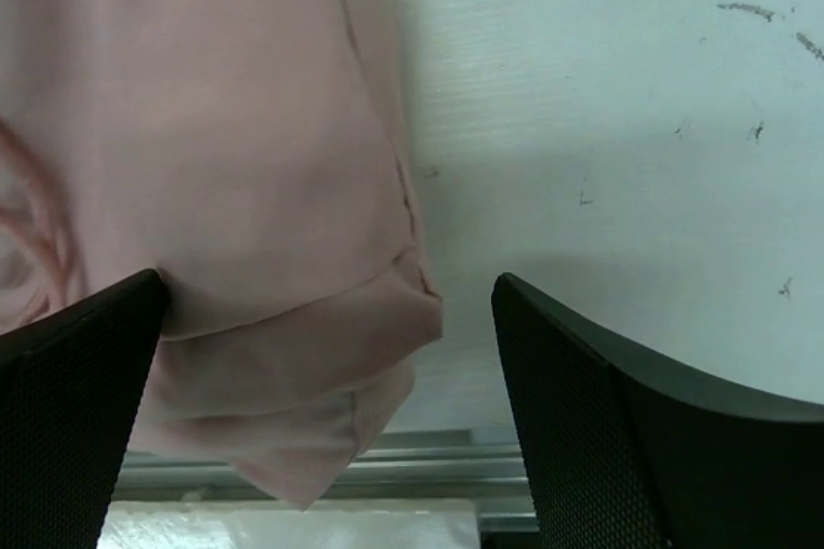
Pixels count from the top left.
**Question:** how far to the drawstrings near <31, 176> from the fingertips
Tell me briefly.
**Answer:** About 9.5 cm.

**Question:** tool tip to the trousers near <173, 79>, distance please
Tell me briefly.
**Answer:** Something like 6.3 cm.

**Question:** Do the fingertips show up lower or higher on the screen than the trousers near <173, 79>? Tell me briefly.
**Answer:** In the shot, the fingertips appear lower than the trousers near <173, 79>.

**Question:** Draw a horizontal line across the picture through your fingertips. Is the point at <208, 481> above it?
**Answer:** No.

